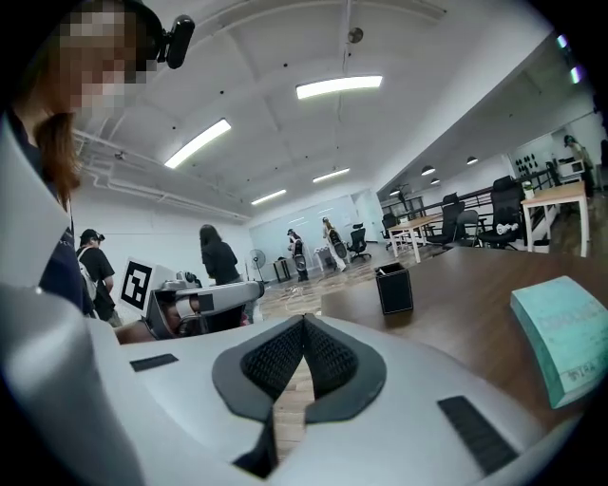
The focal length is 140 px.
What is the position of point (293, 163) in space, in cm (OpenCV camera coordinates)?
(-42.0, -265.5, 437.4)

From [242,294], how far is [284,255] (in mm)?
5205

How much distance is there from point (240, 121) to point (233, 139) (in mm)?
494

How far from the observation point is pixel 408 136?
2.265 meters

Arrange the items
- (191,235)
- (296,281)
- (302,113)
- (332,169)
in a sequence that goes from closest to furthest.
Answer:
(302,113) < (191,235) < (296,281) < (332,169)

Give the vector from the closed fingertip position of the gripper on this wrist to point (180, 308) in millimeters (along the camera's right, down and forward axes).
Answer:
(-139, 23, 22)

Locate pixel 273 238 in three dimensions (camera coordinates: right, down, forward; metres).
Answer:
(-1.237, -0.210, 5.367)

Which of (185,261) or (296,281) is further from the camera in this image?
(296,281)

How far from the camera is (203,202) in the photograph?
11.288 feet

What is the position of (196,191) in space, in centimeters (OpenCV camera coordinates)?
(-295.1, -143.0, 320.8)

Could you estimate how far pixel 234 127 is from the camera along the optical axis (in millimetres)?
2243

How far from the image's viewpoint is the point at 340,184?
5.072m

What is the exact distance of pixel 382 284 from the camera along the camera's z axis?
1.152 feet

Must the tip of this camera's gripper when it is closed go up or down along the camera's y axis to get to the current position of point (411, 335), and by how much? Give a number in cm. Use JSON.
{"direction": "down", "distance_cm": 14.6}

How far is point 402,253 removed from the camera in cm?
329.4

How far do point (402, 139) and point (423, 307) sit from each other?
3.890 meters

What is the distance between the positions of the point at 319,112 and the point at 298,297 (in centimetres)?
399.5

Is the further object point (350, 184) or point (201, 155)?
point (350, 184)

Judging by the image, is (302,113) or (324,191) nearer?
(302,113)

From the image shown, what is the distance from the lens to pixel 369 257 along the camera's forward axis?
4.155 metres

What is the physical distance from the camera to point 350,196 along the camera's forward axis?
501.9 cm

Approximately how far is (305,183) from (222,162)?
2.982 m

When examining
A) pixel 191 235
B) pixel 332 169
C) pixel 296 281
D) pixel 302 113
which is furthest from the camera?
pixel 332 169

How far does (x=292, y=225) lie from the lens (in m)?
5.282

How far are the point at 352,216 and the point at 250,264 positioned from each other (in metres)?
4.132

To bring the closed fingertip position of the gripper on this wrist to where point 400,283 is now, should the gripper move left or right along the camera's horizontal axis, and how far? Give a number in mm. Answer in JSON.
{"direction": "right", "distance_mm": 256}

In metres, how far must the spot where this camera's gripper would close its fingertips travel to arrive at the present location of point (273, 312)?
2.668
